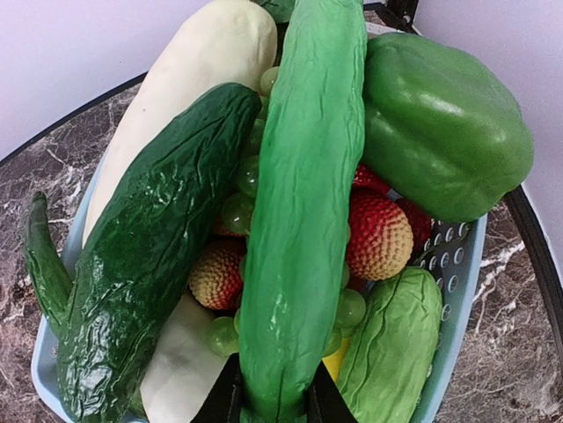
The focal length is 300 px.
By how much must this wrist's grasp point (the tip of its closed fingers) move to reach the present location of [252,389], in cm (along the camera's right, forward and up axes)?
(-0.6, -2.5, 0.6)

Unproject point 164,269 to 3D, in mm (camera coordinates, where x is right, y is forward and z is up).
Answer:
(-38, 99, -20)

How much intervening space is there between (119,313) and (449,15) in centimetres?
40.0

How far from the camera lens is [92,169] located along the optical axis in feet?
0.849

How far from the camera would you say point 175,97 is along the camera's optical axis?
0.419ft

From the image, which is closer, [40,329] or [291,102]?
[291,102]

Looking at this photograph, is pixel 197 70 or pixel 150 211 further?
pixel 197 70

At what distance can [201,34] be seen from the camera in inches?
5.21

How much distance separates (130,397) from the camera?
9.8cm

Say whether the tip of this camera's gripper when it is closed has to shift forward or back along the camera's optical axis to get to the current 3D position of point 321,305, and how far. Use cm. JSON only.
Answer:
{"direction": "back", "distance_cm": 2.5}

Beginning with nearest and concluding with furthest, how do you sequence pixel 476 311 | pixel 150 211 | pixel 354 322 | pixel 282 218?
pixel 282 218 → pixel 150 211 → pixel 354 322 → pixel 476 311

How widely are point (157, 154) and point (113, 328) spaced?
0.064 meters

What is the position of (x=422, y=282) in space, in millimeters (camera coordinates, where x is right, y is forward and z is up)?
(67, 122, -32)

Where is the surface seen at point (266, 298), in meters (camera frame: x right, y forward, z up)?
(-0.001, 0.068, -0.020)

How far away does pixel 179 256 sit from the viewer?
10.2 centimetres

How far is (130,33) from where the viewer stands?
25.7 cm

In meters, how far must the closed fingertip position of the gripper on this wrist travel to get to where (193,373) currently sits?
0.047

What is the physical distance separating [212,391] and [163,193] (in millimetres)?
64

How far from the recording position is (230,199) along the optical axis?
12.4 centimetres

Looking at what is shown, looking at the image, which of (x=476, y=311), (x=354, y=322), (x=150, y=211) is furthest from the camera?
(x=476, y=311)

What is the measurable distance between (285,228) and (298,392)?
0.043 m

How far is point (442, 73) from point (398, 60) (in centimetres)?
1.9

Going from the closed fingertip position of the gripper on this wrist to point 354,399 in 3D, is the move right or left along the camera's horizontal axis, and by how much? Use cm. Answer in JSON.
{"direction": "right", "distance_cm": 3.3}

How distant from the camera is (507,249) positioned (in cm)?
19.3

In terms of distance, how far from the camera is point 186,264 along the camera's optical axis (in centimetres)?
10.6

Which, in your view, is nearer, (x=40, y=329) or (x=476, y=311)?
(x=40, y=329)

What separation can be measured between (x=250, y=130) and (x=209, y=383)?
0.108 m
